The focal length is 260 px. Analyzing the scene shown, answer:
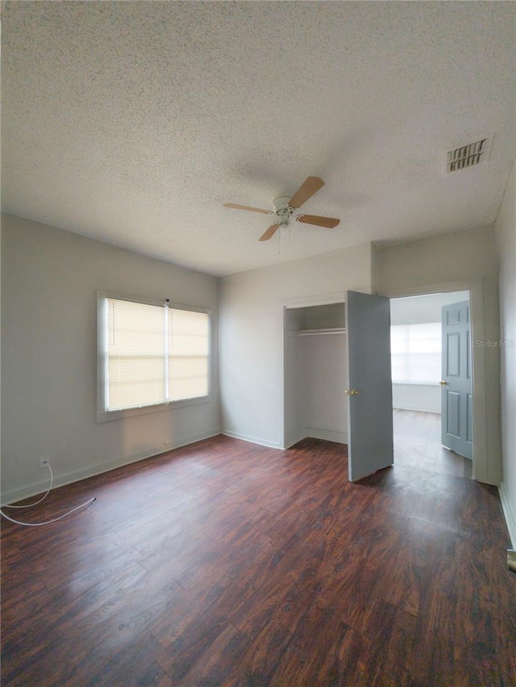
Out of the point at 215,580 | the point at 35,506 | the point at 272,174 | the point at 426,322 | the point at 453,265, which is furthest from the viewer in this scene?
the point at 426,322

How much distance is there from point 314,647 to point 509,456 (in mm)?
2231

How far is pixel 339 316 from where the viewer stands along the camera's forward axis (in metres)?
4.29

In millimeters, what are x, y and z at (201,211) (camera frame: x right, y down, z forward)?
(-563, -1319, 2580)

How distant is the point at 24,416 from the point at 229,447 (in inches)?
100

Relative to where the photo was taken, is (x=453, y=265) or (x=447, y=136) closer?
(x=447, y=136)

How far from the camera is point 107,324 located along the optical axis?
129 inches

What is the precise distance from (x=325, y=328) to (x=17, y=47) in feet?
13.2

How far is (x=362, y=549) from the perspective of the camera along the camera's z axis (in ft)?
6.28

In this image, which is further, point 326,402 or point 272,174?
point 326,402

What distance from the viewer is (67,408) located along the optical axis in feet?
9.57

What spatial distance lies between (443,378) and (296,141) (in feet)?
12.9

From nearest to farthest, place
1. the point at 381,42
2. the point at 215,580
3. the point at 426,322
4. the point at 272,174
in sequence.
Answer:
the point at 381,42, the point at 215,580, the point at 272,174, the point at 426,322

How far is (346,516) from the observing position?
231 cm

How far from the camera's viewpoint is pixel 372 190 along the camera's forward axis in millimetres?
2260

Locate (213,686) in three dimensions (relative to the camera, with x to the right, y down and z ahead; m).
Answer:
(-0.20, 1.50, 1.12)

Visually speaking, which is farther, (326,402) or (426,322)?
(426,322)

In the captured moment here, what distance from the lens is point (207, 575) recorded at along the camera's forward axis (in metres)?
1.69

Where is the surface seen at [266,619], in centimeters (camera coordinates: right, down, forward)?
(5, 151, 141)

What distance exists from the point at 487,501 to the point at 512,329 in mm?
1701

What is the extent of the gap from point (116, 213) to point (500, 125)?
10.1ft

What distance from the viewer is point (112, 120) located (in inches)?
61.2

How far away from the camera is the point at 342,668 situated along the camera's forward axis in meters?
1.19
